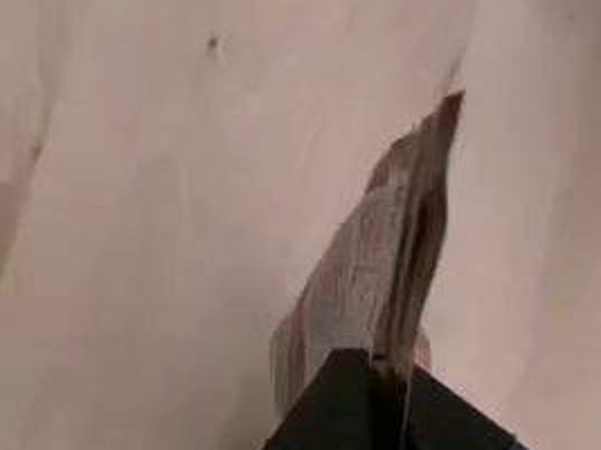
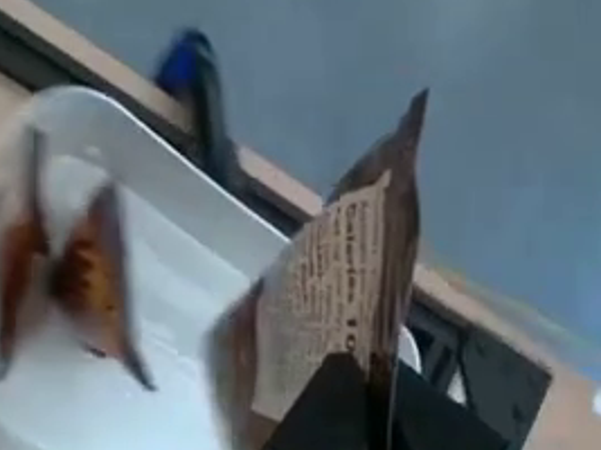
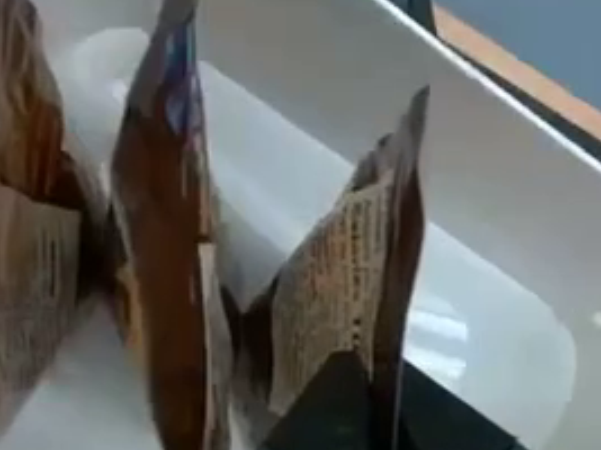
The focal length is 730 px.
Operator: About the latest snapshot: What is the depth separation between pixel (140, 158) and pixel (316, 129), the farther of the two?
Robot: by 4.2 inches
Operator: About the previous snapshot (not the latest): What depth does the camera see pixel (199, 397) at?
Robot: About 14.1 inches.
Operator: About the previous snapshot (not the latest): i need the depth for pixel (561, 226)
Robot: 58.3 inches or so.
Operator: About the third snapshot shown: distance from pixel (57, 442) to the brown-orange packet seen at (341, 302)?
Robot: Estimated: 4.5 inches.
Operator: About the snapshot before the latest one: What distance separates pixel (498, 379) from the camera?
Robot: Roughly 15.4 inches from the viewpoint.
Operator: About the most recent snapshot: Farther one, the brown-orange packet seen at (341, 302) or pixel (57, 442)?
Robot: Pixel (57, 442) is deeper.
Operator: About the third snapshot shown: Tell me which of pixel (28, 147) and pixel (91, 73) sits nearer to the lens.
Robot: The nearer one is pixel (28, 147).
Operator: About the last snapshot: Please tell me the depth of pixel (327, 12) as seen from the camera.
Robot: I'd estimate 5.8 inches.
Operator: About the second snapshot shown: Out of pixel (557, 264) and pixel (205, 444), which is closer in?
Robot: Pixel (205, 444) is closer.
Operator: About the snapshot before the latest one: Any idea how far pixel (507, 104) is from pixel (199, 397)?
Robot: They're about 48.3 inches apart.
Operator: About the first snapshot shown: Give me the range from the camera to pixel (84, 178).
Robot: The camera is 10.1 inches from pixel (84, 178).
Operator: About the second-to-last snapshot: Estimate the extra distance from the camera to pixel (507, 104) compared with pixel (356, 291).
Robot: 53.1 inches farther.
